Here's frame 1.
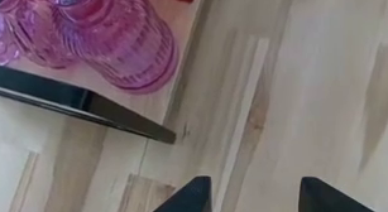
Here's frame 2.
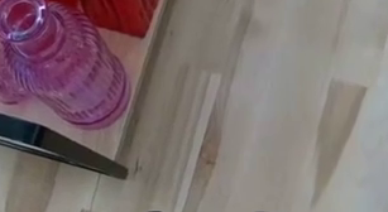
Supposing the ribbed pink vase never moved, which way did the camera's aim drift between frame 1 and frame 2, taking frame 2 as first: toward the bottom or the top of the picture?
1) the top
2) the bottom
2) the bottom
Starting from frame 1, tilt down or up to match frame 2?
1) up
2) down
1) up
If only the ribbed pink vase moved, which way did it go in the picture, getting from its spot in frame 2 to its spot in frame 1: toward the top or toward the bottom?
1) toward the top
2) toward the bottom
1) toward the top
